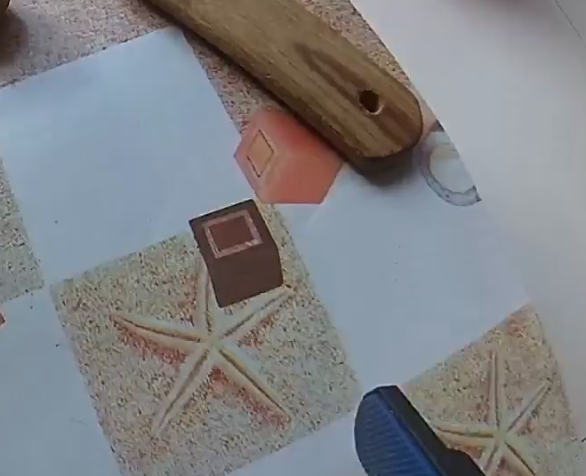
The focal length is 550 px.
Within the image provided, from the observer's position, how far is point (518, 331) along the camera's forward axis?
0.159 meters

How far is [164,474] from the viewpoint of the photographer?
124 mm

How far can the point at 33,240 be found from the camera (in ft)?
0.432

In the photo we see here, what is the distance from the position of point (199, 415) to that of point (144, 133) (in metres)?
0.079

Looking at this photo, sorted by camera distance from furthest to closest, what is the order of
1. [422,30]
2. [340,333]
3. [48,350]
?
[422,30] > [340,333] > [48,350]

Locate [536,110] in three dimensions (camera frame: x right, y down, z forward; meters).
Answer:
(0.472, -0.227, 0.939)

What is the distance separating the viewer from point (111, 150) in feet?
0.474

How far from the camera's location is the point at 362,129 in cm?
15.4

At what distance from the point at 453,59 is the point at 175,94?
875mm

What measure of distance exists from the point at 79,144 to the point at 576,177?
984 millimetres

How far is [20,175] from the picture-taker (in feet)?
0.445

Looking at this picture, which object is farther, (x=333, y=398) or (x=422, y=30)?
(x=422, y=30)

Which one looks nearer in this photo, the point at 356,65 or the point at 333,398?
the point at 333,398

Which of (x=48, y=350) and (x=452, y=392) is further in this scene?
(x=452, y=392)

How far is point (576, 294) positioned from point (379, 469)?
881mm

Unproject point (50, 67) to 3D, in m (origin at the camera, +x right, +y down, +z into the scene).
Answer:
(-0.071, -0.053, 0.147)

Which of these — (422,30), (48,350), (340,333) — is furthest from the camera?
(422,30)

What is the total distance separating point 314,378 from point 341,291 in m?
0.025

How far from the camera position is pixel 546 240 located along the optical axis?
33.80 inches

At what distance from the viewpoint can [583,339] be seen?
2.716 ft

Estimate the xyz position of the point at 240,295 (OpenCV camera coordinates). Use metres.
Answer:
(-0.014, 0.015, 0.142)

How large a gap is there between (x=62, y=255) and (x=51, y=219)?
0.011m

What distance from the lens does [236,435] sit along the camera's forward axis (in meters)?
0.131
